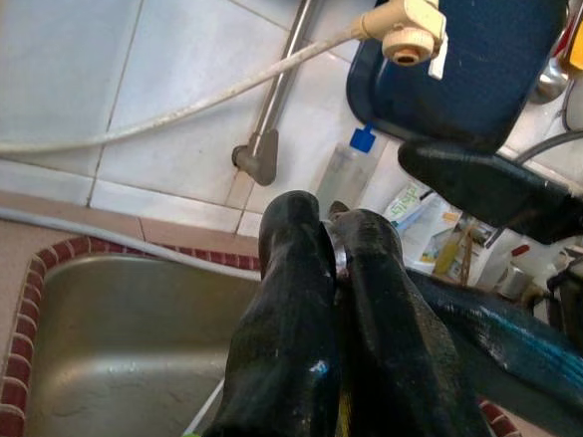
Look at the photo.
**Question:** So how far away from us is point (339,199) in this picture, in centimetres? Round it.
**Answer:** That's 55 cm.

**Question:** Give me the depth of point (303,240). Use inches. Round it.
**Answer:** Point (303,240) sits about 3 in away.

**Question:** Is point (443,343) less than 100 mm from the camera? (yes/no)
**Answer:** Yes.

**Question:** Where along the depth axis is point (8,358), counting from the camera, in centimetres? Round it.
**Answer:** Maybe 24 cm.

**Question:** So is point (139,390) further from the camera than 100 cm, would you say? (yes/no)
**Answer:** No.

